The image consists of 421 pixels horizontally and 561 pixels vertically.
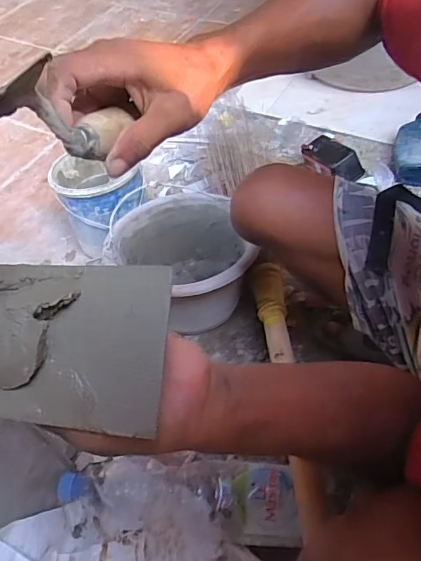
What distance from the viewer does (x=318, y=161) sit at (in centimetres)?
100.2

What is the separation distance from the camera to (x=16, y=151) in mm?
1304

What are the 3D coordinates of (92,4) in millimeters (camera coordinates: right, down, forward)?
(-442, -1042, 1784)

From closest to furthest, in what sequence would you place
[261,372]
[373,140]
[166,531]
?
1. [261,372]
2. [166,531]
3. [373,140]

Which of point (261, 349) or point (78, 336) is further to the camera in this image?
point (261, 349)

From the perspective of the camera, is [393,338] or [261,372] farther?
[393,338]

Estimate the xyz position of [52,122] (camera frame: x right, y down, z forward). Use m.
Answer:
(-0.095, -0.095, 0.287)

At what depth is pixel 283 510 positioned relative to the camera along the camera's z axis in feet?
1.805

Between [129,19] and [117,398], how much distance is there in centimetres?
177.2

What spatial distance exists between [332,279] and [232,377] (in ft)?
1.014

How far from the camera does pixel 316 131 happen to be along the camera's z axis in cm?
115.1

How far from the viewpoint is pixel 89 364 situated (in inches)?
9.75

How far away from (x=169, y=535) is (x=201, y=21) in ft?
5.238

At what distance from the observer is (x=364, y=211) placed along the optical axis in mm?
538

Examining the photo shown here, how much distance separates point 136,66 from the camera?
30.0cm

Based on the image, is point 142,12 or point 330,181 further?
point 142,12

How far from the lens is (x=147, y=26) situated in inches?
65.23

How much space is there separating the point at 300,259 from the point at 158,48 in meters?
0.324

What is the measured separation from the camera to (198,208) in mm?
847

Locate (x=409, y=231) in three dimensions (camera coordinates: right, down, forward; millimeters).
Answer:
(226, -56, 537)

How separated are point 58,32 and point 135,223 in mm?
1229

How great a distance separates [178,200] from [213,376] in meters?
0.595

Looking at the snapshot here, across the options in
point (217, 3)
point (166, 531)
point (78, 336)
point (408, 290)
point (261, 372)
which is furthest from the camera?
point (217, 3)
